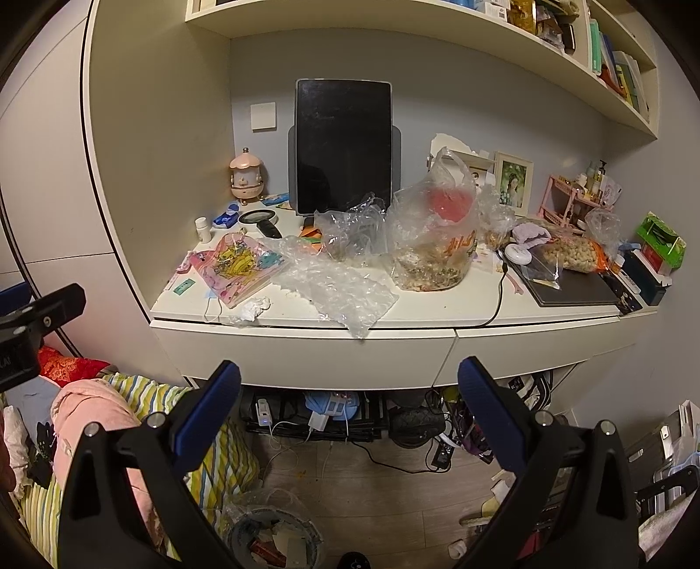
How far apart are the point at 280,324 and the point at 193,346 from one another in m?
0.193

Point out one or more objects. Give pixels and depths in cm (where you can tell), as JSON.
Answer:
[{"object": "black cable", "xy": [499, 302]}, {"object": "crumpled plastic sheet", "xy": [337, 289], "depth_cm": 47.7}, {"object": "wadded tissue", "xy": [256, 305], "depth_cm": 43.5}, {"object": "lined waste bin", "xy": [274, 536]}, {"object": "tablet", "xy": [344, 145], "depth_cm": 52.6}, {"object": "desk", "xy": [438, 313], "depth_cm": 44.7}]

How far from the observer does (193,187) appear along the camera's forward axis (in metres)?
0.554

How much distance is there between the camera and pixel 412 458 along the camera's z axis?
90.6cm

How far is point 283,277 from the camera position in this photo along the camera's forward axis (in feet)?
1.633

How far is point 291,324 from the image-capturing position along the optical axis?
1.423ft

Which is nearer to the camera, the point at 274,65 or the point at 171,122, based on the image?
the point at 171,122

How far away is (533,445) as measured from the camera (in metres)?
0.058

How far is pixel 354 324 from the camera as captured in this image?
415 millimetres

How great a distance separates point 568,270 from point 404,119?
66.7 cm

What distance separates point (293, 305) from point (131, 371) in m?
0.721

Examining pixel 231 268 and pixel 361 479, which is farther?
pixel 361 479

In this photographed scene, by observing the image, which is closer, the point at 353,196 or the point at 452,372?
the point at 452,372

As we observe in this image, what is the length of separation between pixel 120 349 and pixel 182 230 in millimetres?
444

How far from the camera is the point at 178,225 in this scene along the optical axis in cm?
51.2

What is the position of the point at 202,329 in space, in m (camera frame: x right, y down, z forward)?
(-0.257, 0.070, 0.424)

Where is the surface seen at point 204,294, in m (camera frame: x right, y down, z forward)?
(-0.274, 0.009, 0.465)

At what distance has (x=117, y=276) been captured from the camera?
420 millimetres
